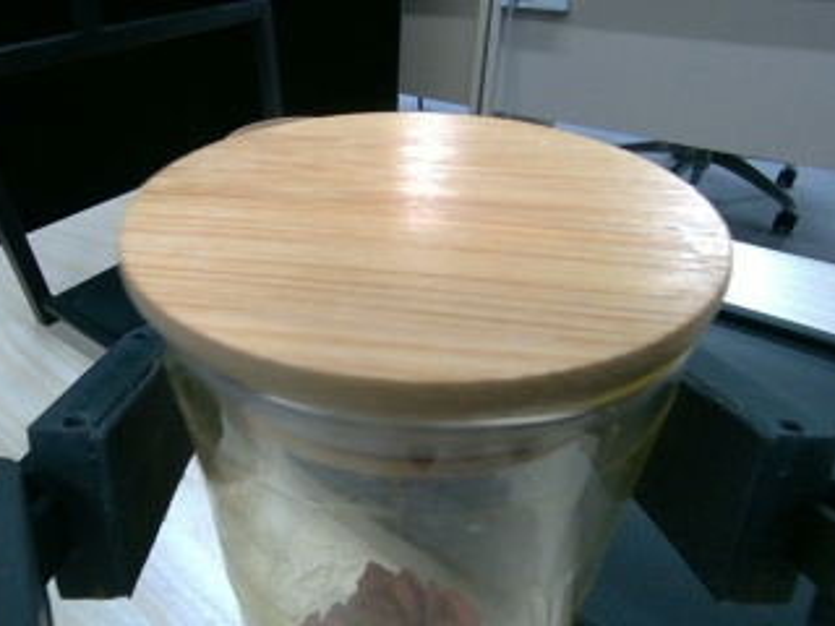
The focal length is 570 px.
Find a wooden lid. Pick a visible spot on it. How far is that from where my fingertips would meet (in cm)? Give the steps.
Where the fingertips would meet: pixel (388, 346), depth ~ 11.2 cm
Wooden lid: pixel (426, 267), depth ~ 5.5 cm
Ahead = object depth - fingertip depth = 5.5 - 11.2 = -5.7 cm
Right of the fingertips ~ -0.1 cm
Down from the fingertips ~ -1.1 cm
Distance = sqrt(ahead**2 + right**2 + down**2) = sqrt((-5.7)**2 + (-0.1)**2 + (-1.1)**2) = 5.8 cm
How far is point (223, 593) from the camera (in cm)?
19.0
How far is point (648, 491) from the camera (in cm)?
8.4
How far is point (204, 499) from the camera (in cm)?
22.0
